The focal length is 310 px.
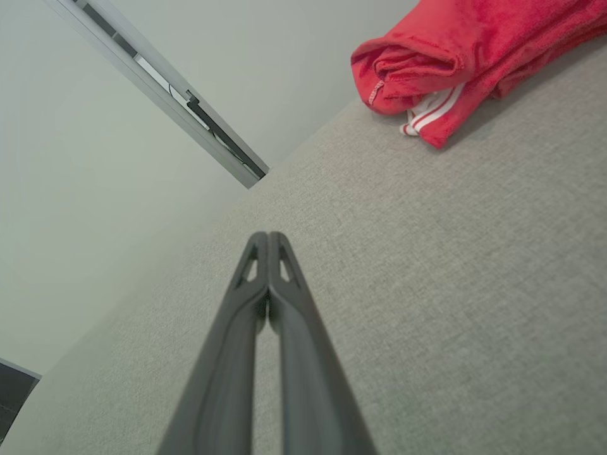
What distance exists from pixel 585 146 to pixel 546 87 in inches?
2.53

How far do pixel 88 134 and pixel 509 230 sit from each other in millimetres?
758

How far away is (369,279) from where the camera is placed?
20.0 cm

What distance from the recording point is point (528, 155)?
7.46 inches

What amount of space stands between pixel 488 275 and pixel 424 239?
41 millimetres

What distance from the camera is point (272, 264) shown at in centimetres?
8.3

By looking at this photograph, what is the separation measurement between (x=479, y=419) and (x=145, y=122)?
723mm

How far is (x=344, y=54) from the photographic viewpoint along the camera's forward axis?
65.1 centimetres

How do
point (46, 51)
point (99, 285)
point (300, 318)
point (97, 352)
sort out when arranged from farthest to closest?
point (99, 285) → point (46, 51) → point (97, 352) → point (300, 318)

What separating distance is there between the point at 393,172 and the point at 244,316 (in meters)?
0.208

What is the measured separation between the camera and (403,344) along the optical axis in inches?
6.48

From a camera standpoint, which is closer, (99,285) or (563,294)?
(563,294)

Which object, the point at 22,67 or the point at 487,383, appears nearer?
the point at 487,383

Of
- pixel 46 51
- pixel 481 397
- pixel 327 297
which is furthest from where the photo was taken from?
pixel 46 51

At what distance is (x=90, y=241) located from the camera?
2.449 feet

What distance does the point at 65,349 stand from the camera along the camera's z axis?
921 millimetres

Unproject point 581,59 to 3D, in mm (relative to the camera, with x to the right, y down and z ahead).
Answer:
(181, -110, 210)

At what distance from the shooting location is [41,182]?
649 millimetres

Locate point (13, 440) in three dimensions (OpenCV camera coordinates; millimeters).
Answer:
(-458, 340, 425)

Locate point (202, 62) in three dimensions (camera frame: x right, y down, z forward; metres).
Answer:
(-0.207, -0.338, 0.608)

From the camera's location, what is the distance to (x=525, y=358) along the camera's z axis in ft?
0.442

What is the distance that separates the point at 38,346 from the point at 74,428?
2.833ft

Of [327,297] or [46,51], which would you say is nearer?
[327,297]
